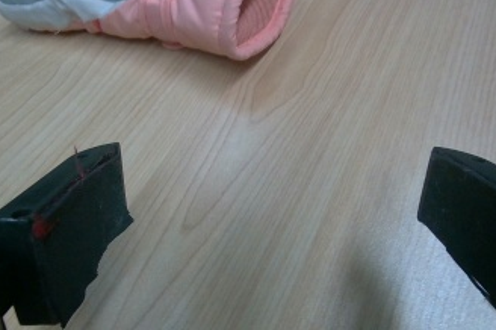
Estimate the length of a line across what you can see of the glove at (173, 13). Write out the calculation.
True size ~ 18.8 cm
Edges: (0, 13), (288, 13)
Apparent size = 288 - 0 = 288 px
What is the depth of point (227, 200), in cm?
13.8
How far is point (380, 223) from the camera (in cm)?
12.5
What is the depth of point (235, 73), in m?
0.181
